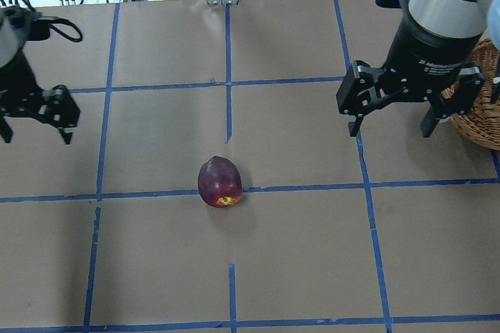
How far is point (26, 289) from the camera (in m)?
0.829
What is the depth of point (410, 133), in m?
0.910
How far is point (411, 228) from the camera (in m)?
0.834
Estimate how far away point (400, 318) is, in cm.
77.4
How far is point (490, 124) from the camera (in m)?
0.896
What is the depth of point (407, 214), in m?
0.845
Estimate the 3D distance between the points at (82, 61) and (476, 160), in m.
0.804
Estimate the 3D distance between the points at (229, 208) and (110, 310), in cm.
26.8
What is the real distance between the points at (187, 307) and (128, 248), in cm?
15.0
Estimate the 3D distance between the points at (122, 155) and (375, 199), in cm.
47.6
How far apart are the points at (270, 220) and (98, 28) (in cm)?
58.0
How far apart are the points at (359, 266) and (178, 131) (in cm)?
41.9
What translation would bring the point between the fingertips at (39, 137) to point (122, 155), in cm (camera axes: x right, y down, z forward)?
8.2, 0.8, 20.7
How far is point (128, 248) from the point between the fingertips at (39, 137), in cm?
24.3
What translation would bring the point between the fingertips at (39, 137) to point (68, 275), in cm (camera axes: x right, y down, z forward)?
0.9, 22.3, 10.8
